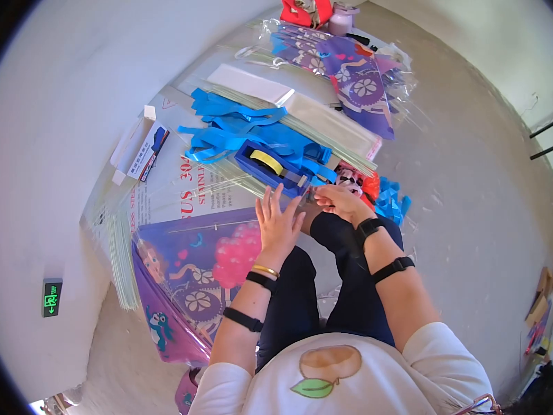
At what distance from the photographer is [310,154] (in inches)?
24.51

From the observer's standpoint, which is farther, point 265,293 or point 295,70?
point 295,70

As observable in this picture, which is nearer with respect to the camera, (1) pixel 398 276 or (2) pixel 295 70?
(1) pixel 398 276

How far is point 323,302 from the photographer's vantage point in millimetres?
969

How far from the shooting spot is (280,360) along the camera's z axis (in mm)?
267

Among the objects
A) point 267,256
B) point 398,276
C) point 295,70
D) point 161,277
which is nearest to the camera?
point 398,276

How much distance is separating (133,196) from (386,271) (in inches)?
32.87

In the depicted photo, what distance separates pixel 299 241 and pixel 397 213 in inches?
21.50

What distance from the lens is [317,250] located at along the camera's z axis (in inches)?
41.77

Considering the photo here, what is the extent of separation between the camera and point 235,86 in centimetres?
69.4

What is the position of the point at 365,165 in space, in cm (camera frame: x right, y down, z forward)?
(26.6, -12.7, 59.0)

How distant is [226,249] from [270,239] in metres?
0.204

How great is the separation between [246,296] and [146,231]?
46.9cm

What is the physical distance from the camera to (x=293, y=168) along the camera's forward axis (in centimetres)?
55.6

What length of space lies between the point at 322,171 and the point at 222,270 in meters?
0.413

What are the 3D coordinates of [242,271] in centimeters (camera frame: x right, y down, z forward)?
(-10.1, 18.2, 58.8)

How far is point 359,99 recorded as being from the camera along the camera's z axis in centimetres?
61.1

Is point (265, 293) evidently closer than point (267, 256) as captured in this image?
Yes

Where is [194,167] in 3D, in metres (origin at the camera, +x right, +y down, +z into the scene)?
(-0.273, -0.130, 0.660)

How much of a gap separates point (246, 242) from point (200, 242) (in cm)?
14.7

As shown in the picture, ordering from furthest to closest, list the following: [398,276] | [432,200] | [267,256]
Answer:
[432,200] > [267,256] > [398,276]

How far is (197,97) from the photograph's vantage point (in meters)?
0.719

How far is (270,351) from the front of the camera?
0.456m
